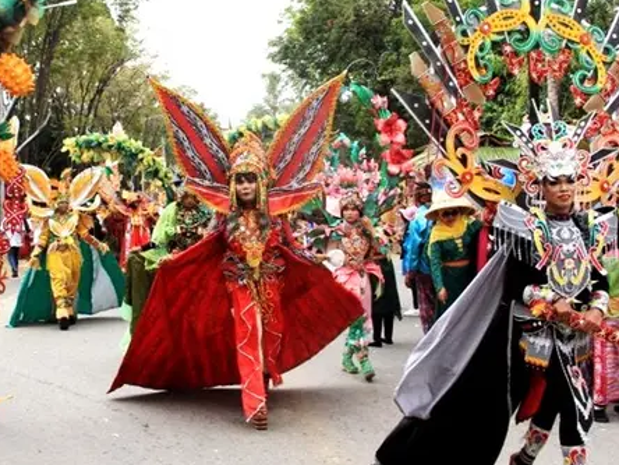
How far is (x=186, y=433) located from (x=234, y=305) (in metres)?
1.17

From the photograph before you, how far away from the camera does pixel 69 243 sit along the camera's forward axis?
13440 millimetres

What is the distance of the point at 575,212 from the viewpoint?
210 inches

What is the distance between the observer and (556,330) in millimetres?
5226

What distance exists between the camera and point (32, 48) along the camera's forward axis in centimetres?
3045

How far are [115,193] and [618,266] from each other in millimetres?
8811

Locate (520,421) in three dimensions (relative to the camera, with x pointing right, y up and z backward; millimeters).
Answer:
(1189, -1065, -5553)

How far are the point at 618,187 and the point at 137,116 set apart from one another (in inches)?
1676

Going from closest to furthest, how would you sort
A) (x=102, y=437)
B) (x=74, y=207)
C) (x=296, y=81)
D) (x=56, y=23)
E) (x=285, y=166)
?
1. (x=102, y=437)
2. (x=285, y=166)
3. (x=74, y=207)
4. (x=56, y=23)
5. (x=296, y=81)

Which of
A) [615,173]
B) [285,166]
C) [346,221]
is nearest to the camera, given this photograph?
[615,173]

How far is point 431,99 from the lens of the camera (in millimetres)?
6553

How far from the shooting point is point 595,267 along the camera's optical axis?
207 inches

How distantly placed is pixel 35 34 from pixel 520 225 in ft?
90.2

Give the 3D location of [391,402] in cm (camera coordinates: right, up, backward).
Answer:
(70, -148, -843)

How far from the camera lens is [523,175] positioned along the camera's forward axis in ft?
17.7

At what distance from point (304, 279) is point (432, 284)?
275cm

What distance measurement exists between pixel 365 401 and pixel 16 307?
275 inches

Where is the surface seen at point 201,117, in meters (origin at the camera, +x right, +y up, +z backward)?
(-0.90, 0.96, -8.00)

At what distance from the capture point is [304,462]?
20.9 feet

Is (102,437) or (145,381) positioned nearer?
(102,437)

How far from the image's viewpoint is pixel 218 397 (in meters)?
8.53

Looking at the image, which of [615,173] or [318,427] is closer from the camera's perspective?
[615,173]

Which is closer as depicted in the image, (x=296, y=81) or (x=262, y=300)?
(x=262, y=300)
